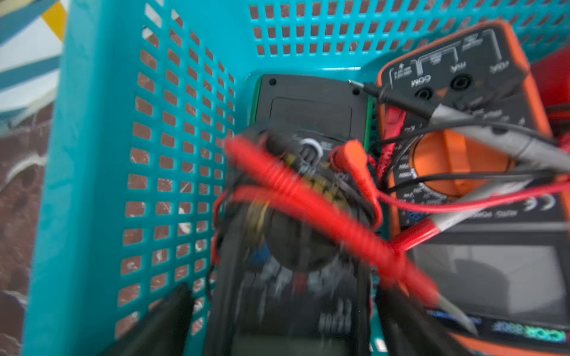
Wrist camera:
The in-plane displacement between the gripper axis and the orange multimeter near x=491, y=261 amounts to 0.11 meters to the right and 0.00 meters up.
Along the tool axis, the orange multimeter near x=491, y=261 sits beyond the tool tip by 0.01 meters.
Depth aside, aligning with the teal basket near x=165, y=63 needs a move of 0.06 meters to the left and 0.09 meters up.
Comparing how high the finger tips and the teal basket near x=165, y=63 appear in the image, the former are lower.
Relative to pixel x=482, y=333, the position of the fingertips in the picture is higher.
